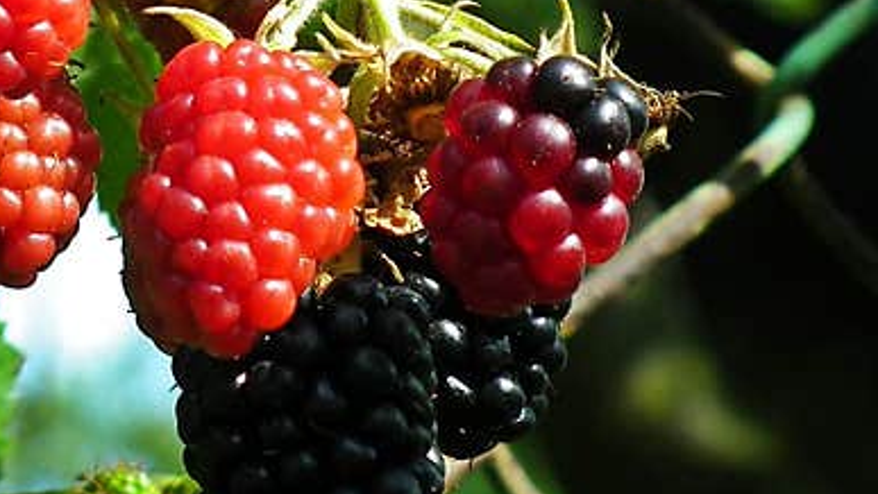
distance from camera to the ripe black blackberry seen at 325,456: 28 cm
